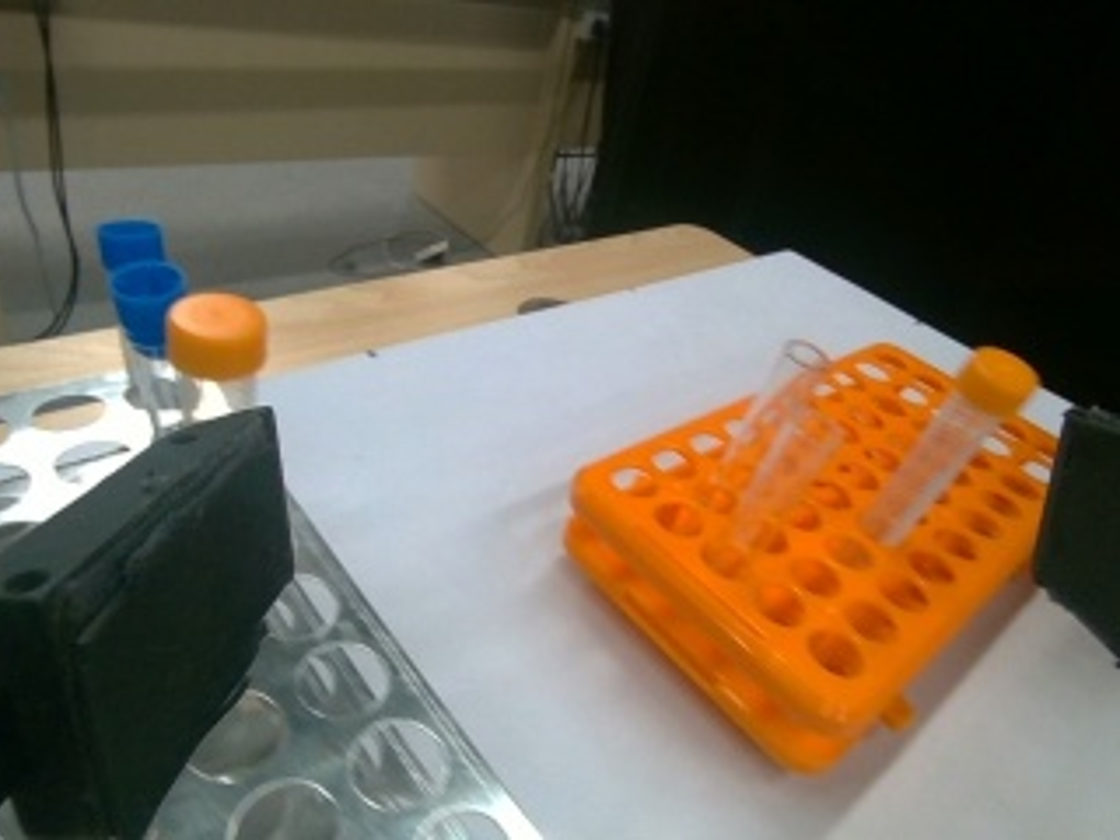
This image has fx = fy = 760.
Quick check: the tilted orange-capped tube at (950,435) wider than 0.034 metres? no
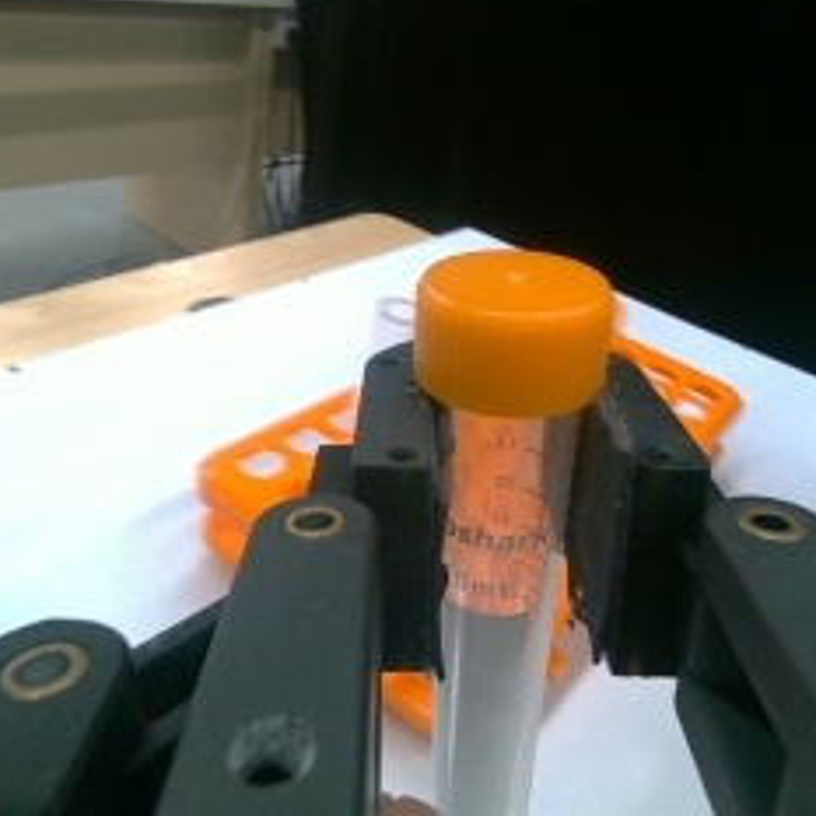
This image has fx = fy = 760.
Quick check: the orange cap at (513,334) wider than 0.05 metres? no
